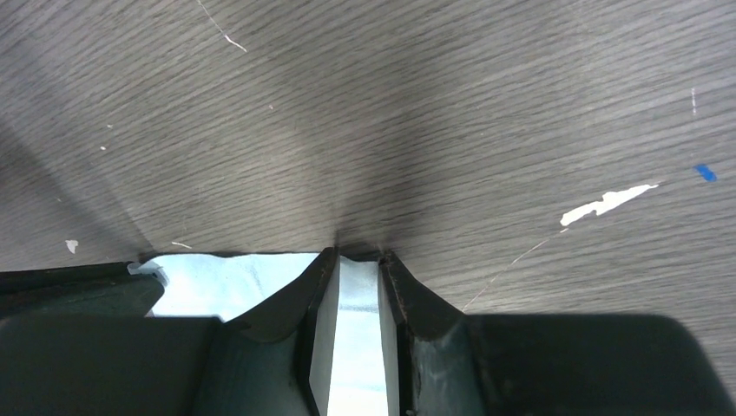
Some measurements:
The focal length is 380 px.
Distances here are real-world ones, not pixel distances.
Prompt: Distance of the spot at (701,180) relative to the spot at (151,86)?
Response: A string stretched from the spot at (151,86) to the spot at (701,180) would measure 7.2 in.

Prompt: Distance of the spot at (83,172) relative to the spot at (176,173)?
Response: A string stretched from the spot at (176,173) to the spot at (83,172) would measure 1.8 in.

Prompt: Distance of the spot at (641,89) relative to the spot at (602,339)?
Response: A string stretched from the spot at (602,339) to the spot at (641,89) would measure 4.0 in.

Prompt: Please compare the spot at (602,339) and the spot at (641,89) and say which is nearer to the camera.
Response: Between the spot at (641,89) and the spot at (602,339), the nearer to the camera turns out to be the spot at (602,339).

